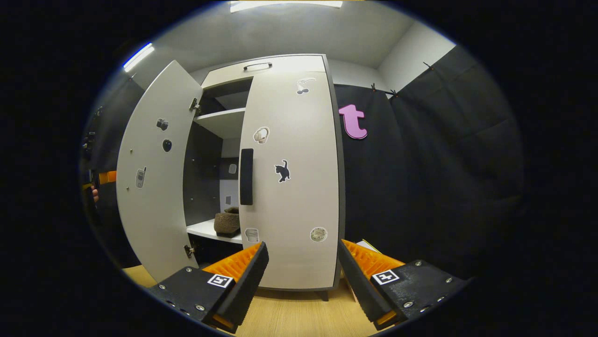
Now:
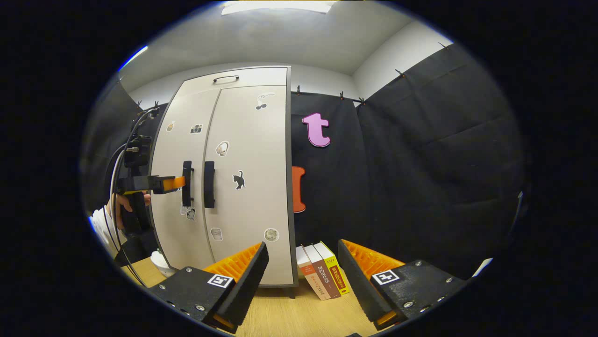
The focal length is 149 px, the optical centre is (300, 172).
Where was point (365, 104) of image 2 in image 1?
[397, 96]
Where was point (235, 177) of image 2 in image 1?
[278, 167]
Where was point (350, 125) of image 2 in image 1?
[385, 117]
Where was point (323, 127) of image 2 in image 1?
[359, 119]
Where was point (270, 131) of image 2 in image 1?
[316, 117]
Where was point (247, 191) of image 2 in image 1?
[292, 184]
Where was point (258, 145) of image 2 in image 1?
[304, 132]
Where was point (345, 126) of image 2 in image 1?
[380, 118]
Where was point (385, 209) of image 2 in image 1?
[423, 206]
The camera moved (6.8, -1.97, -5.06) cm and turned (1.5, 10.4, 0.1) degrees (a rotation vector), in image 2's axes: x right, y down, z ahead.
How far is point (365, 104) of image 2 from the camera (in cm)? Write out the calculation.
In image 1: (397, 96)
Lens distortion: too large to triangulate
Depth by eye ≈ 110.2 cm
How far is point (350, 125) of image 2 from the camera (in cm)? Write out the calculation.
In image 1: (385, 117)
Lens distortion: too large to triangulate
Depth by eye ≈ 107.2 cm
